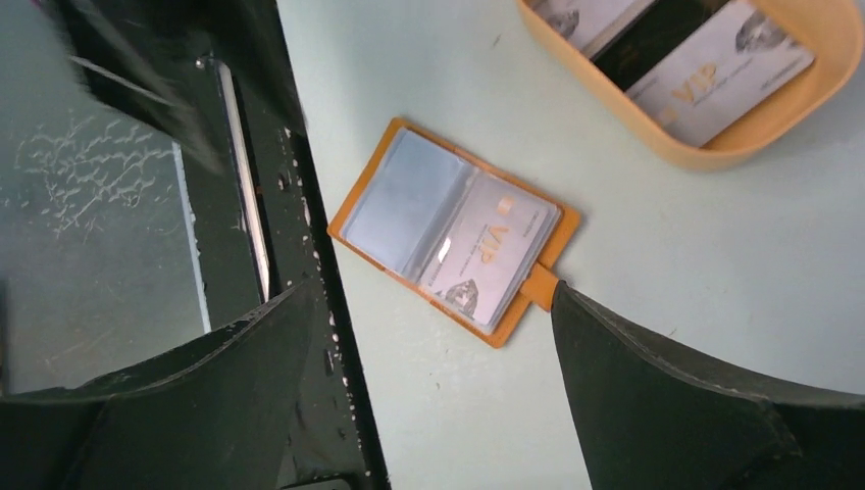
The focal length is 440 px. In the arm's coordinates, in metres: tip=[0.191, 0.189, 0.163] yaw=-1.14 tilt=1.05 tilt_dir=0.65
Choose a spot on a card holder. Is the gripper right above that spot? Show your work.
Card holder: at (452, 225)
Where the gripper would land: (509, 296)
Gap right in the picture ~ -0.040 m
Gap up in the picture ~ 0.048 m
Picture right, in the arm's axes = (cos(yaw), sin(yaw)) = (cos(-1.14), sin(-1.14)) = (0.418, -0.909)
Picture up, in the arm's axes = (-sin(yaw), cos(yaw)) = (0.909, 0.418)
Move = gap right * picture right + gap up * picture up = -0.040 * (0.418, -0.909) + 0.048 * (0.909, 0.418) = (0.027, 0.056) m
Target = tip + move = (0.191, 0.189) + (0.027, 0.056) = (0.218, 0.245) m
Length of the move = sqrt(0.027**2 + 0.056**2) = 0.062 m
Lined up (within 0.02 m)? 0.062 >= 0.02, so no
